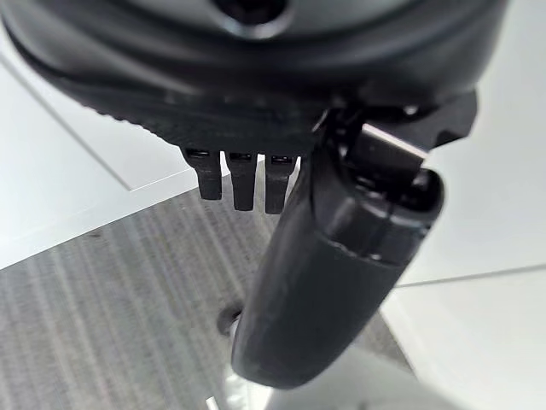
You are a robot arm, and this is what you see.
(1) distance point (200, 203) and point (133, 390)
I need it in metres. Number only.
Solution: 0.417
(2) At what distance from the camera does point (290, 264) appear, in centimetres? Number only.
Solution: 6.2
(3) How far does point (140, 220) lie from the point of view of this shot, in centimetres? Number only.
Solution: 63.1
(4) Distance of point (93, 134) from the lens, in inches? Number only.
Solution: 15.7
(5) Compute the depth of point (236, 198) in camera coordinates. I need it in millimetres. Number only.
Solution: 164
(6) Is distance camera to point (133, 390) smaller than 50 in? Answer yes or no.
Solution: Yes
